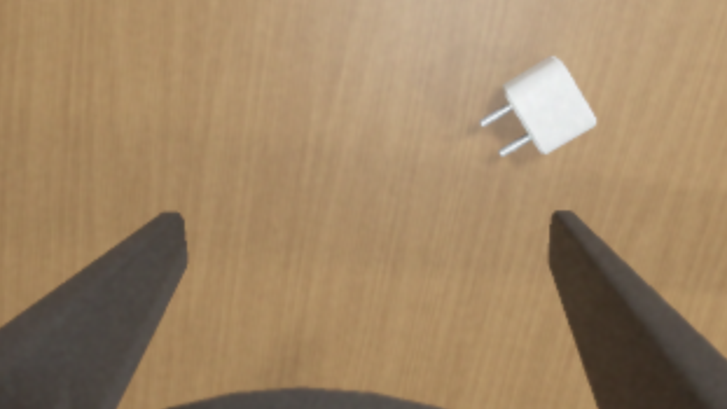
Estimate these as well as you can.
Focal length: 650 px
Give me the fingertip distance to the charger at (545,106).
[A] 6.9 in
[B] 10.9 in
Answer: A
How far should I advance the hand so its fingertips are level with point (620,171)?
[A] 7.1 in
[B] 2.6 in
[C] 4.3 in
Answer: A
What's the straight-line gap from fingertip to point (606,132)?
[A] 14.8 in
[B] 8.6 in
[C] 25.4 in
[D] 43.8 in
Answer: B
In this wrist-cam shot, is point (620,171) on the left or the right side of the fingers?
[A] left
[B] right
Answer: B
